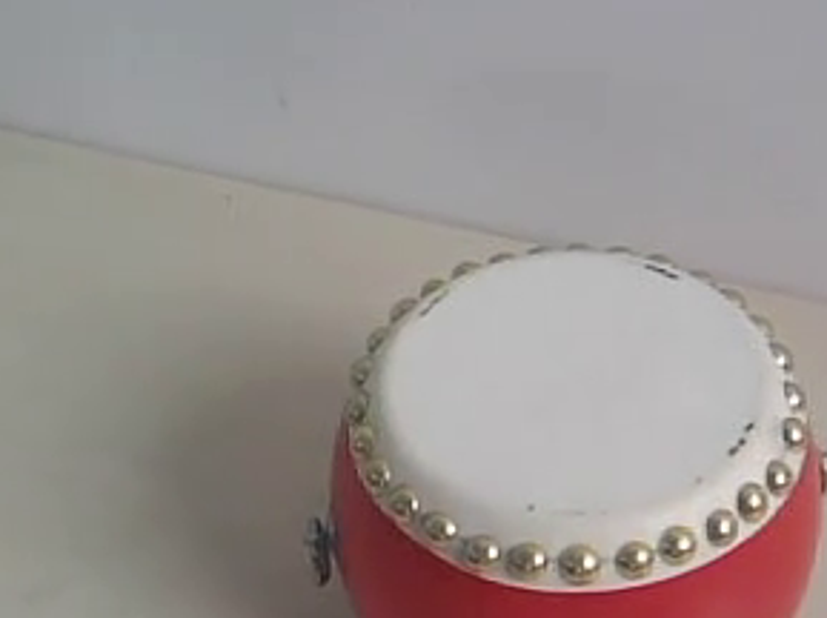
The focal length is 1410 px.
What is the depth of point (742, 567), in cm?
34.9
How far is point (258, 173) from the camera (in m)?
0.59
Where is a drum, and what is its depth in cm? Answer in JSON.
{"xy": [579, 479], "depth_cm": 34.4}
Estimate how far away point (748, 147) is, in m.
0.50
